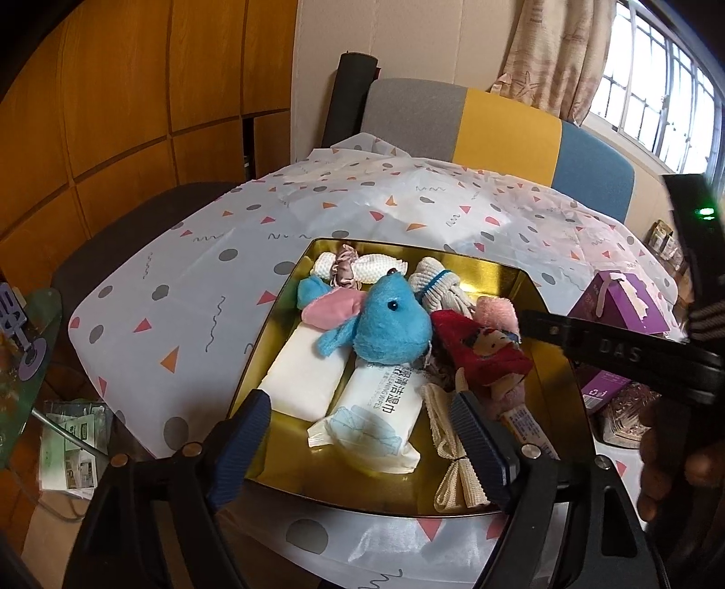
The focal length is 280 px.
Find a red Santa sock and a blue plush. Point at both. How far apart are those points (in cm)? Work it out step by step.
Red Santa sock: at (480, 349), depth ≈ 20.5 cm
Blue plush: at (389, 321), depth ≈ 20.5 cm
Difference across the image ≈ 7.7 cm
Depth difference = 20.5 - 20.5 = 0.0 cm
Straight-line distance = √(difference across the image² + depth difference²) = √(7.7² + 0.0²) = 7.7 cm
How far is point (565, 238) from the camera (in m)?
0.574
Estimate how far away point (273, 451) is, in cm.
19.4
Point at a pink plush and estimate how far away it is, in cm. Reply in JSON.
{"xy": [498, 312], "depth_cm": 24.7}
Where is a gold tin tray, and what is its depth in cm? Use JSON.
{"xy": [553, 385], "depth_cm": 22.4}
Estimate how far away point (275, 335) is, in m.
0.240
